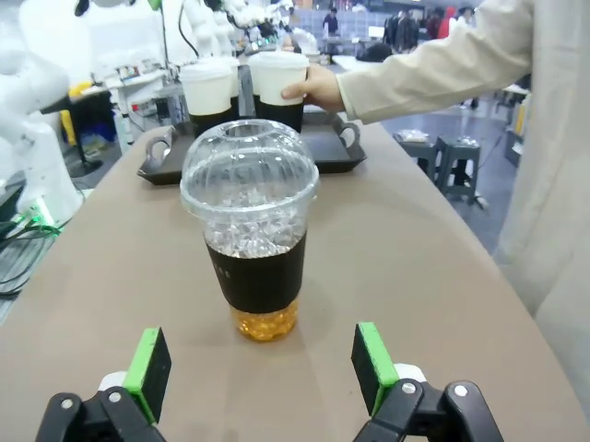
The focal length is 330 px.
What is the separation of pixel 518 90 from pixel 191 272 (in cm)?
212.8

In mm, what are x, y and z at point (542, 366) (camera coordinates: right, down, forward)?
(228, 127, 228)

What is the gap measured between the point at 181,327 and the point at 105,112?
136.63 inches

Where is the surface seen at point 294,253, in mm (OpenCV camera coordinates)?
(-1, 17, 227)

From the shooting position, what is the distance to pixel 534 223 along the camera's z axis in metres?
0.33

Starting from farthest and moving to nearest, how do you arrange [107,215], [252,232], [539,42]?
[107,215]
[539,42]
[252,232]

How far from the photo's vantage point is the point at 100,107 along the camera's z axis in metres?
2.85

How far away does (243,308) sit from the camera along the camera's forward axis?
0.25 meters

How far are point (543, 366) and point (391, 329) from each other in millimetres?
158

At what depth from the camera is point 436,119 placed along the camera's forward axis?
3.77 m

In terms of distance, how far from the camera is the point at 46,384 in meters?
0.22

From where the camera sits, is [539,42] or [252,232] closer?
[252,232]

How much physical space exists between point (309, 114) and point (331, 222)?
0.41 meters

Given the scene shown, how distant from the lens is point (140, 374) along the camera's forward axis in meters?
0.09

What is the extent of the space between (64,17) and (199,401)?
12.176 ft

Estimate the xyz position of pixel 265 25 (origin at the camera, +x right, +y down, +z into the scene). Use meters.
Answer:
(-0.218, -1.457, 2.079)

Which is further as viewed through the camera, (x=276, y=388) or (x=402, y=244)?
(x=402, y=244)

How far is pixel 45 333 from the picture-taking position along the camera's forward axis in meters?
0.27

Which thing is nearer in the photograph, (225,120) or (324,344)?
(324,344)

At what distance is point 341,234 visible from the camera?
0.41 meters

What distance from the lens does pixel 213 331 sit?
0.29 meters

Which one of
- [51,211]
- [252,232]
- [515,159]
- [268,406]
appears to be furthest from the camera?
[515,159]

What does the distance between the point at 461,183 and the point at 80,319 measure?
2.42 metres
